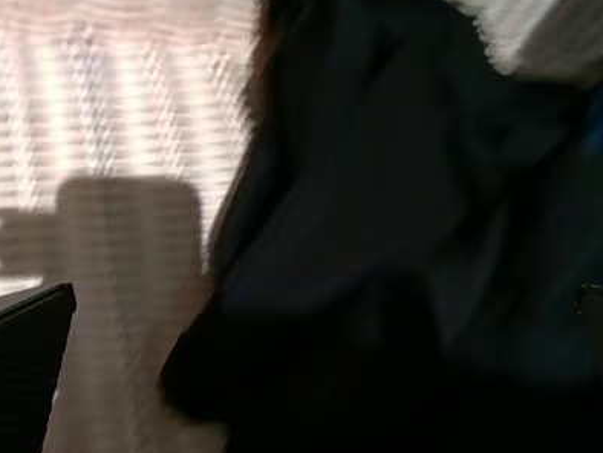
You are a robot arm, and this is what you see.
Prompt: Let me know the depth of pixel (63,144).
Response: Around 18.3cm.

